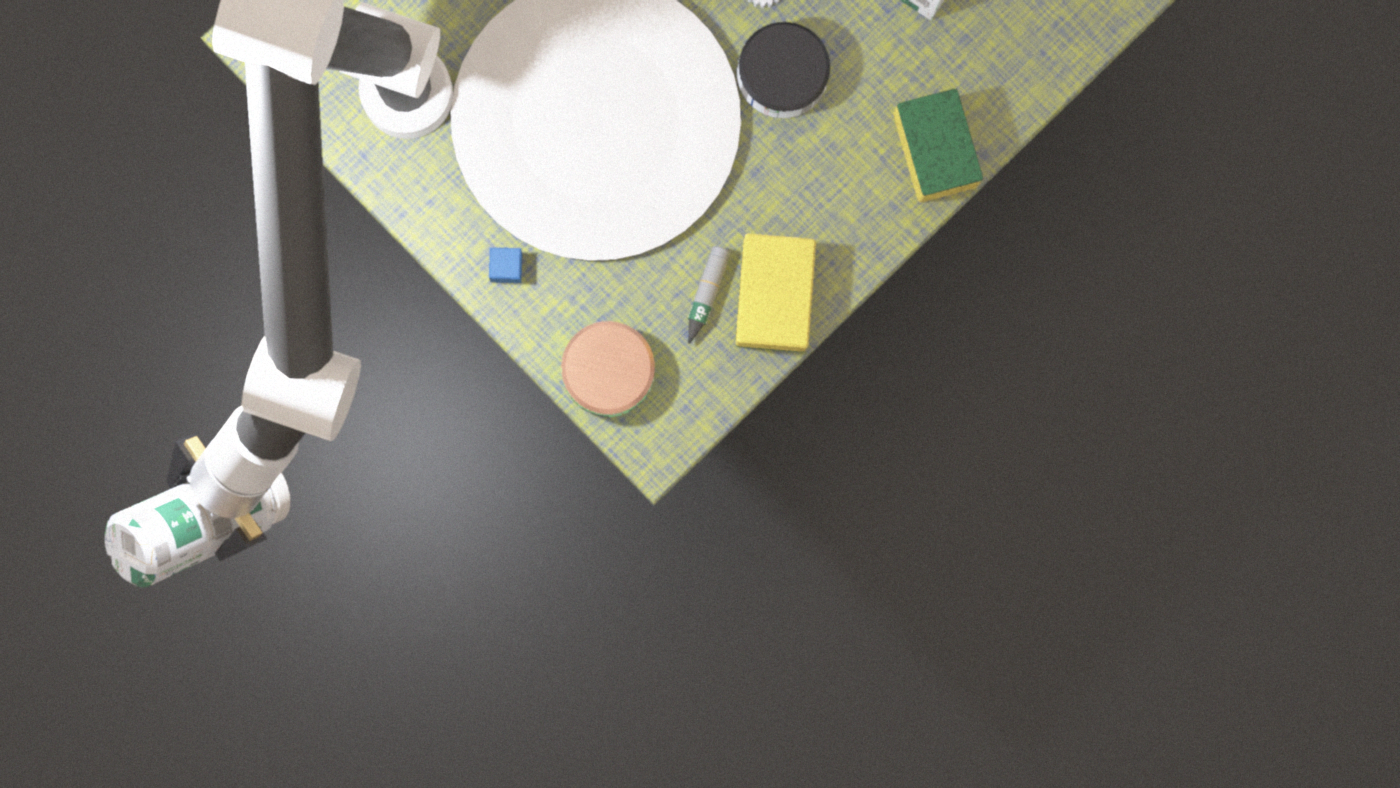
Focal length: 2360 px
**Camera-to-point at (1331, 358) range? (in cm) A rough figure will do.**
The camera is 282 cm from the point at (1331, 358).

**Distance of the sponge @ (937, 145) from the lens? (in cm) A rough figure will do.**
About 216 cm from the camera.

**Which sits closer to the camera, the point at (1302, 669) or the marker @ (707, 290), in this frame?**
The marker @ (707, 290) is closer to the camera.

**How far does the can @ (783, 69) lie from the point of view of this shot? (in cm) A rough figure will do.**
217 cm from the camera.

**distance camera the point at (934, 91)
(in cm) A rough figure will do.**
Looks like 221 cm.

